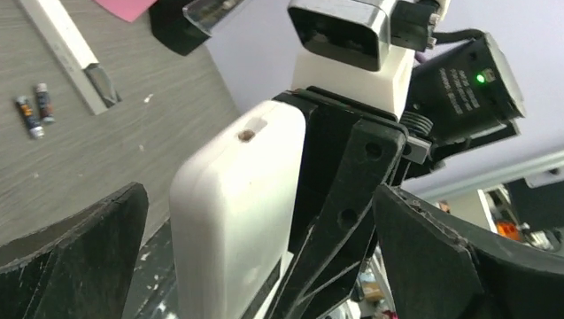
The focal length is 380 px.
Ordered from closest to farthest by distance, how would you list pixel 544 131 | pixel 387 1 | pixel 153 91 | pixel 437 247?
pixel 437 247 < pixel 387 1 < pixel 153 91 < pixel 544 131

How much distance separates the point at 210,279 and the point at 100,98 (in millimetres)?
398

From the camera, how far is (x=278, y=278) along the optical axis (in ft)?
0.514

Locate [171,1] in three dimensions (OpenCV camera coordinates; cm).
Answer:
(-18.0, -25.8, 60.6)

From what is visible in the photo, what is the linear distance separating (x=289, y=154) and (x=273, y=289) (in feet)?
0.216

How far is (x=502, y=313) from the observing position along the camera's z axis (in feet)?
0.237

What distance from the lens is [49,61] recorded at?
40.7 cm

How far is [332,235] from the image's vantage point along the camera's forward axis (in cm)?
17.0

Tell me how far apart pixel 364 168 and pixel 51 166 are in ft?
1.091

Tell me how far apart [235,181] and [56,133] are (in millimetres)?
370

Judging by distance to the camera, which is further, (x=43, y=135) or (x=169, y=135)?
(x=169, y=135)

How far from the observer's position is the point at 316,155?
19.4 cm

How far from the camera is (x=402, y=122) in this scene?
241 millimetres

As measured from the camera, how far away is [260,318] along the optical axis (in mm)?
148

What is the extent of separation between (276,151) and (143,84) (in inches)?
19.71

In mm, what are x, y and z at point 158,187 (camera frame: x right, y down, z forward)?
(-165, 37, 506)

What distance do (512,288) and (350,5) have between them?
0.117m

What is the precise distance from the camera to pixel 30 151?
0.354 m

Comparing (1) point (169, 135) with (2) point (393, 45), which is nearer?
(2) point (393, 45)

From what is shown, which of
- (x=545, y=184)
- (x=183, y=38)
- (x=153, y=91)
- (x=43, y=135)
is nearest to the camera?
(x=43, y=135)

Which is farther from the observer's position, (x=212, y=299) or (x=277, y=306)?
(x=277, y=306)

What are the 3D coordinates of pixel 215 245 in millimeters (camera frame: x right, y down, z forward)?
(-16, 21, 93)

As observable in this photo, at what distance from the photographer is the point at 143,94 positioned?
54.6cm
